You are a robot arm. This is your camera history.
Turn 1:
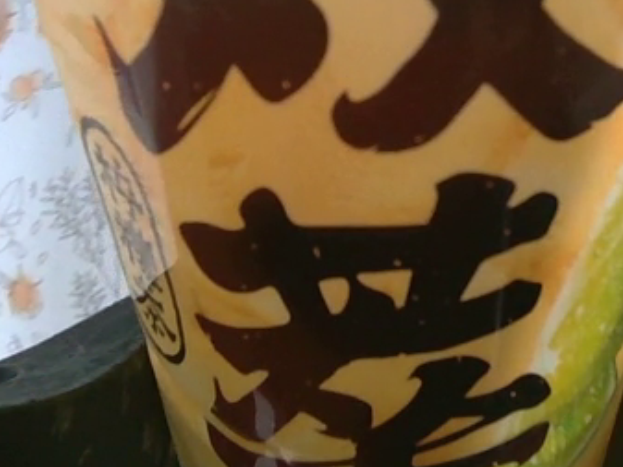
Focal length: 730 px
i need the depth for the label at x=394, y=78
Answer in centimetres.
5.1 centimeters
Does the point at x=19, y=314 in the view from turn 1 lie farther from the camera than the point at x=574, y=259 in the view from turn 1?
yes
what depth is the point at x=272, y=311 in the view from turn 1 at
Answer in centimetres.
6.5 centimeters
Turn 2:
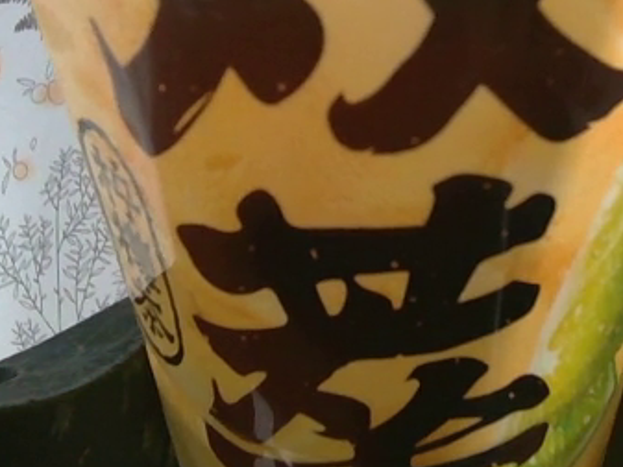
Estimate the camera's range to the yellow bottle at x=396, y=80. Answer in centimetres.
5.1 centimeters
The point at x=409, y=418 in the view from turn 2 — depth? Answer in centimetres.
7.0 centimeters
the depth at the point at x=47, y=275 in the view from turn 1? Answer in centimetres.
37.5 centimeters
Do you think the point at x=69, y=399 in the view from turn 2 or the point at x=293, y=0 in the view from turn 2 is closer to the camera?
the point at x=293, y=0 in the view from turn 2
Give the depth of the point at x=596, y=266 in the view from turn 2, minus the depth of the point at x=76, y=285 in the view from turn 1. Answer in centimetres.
-30.7 centimeters
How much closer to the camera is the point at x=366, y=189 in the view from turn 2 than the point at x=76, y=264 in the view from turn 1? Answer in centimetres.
31.4 centimeters
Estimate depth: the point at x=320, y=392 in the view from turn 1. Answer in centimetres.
6.9 centimeters
